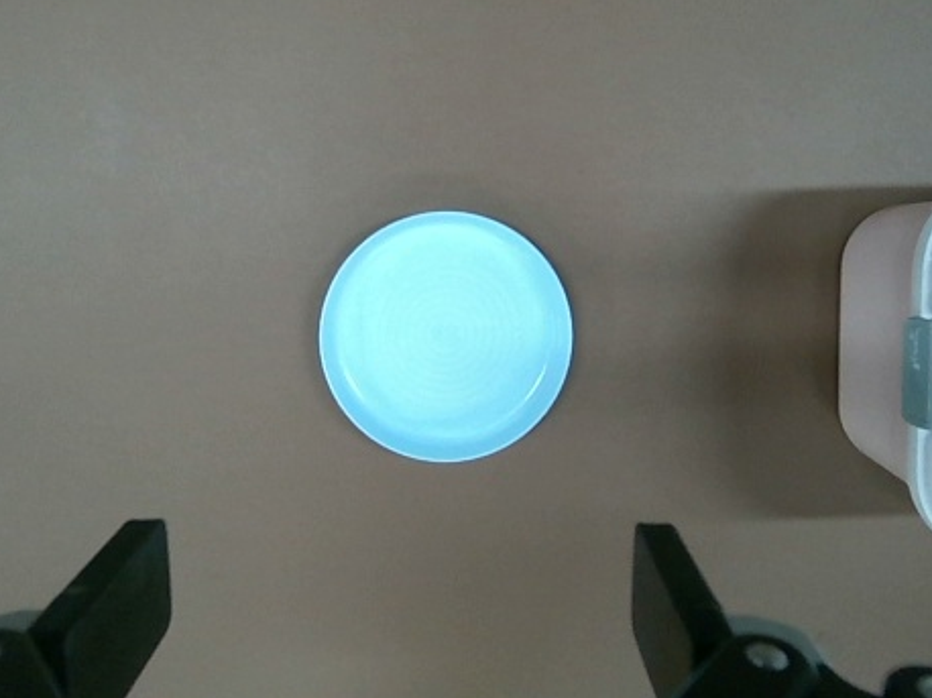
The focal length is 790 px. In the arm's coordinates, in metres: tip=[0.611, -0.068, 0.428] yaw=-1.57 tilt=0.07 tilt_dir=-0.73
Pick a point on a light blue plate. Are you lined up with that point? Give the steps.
Light blue plate: pixel (446, 332)
Spot straight below the gripper: (412, 330)
Offset right in the image ~ 0.025 m
Offset up in the image ~ -0.002 m
Image right, in the arm's axes = (cos(yaw), sin(yaw)) = (cos(-1.57), sin(-1.57)) = (0.001, -1.000)
Image up, in the arm's axes = (-sin(yaw), cos(yaw)) = (1.000, 0.001)
Move = offset right * image right + offset up * image up = 0.025 * (0.001, -1.000) + (-0.002) * (1.000, 0.001) = (-0.002, -0.025) m
Target = tip + move = (0.611, -0.068) + (-0.002, -0.025) = (0.609, -0.093) m
Length of the move = sqrt((-0.002)**2 + (-0.025)**2) = 0.025 m
Lined up (within 0.02 m)? 0.025 >= 0.02, so no
